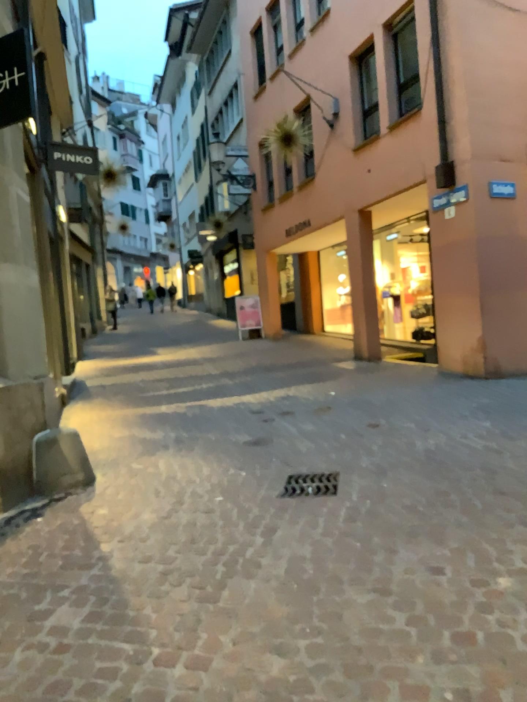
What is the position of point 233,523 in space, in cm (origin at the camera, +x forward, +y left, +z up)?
(331, 16, -101)

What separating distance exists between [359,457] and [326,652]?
2.42 m

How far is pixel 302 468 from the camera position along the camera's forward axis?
14.0 ft

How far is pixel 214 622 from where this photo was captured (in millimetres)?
2342

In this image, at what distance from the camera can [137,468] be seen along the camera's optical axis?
444cm

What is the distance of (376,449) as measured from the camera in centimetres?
460

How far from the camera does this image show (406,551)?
2791 mm

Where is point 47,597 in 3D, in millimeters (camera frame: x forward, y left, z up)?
(2635, 964, -1139)

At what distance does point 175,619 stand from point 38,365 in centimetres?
256

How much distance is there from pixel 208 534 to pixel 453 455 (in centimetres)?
198

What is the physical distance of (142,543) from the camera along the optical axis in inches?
123

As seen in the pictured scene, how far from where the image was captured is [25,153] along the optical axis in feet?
14.2

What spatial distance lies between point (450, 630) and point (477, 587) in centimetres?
34

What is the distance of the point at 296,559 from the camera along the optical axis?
282cm

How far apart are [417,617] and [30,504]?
257 centimetres

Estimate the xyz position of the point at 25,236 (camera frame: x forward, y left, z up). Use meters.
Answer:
(4.36, 1.76, 0.80)

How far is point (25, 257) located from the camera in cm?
434
